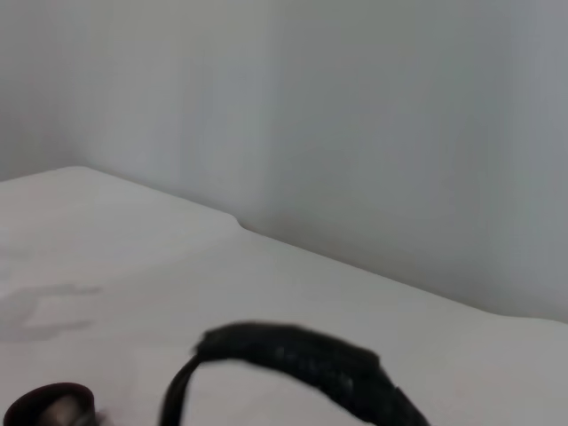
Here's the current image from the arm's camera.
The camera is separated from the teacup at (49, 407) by 13 inches.
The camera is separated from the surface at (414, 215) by 21 inches.
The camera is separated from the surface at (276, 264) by 22 inches.
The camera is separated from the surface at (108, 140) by 34 inches.
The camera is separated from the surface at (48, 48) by 35 inches.
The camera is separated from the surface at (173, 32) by 27 inches.
